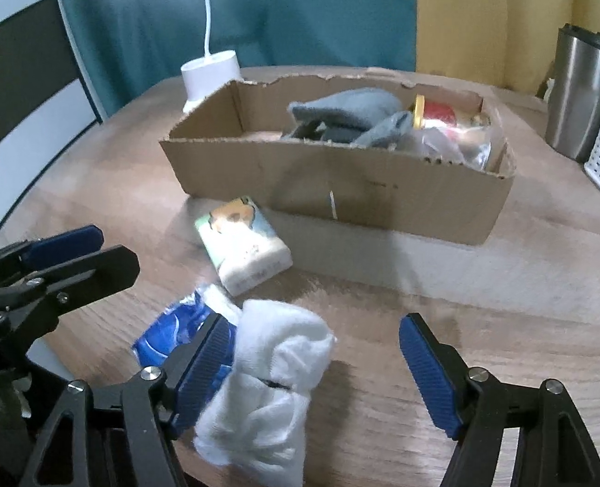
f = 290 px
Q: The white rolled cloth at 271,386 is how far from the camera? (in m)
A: around 0.115 meters
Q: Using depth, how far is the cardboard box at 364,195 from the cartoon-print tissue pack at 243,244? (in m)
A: around 0.082 meters
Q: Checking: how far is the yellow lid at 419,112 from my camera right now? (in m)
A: around 0.183 meters
